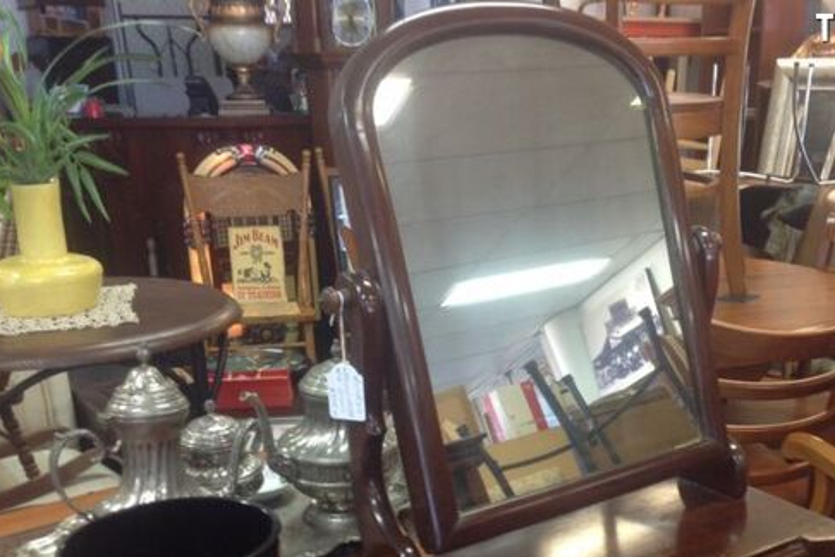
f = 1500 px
[request] The mirror glass at (535, 262): how long? (in meters)
[reply] 0.51m
[request] The carved mirror support post at (366, 440) is how far from the camera? (in meters)
[reply] 1.57m
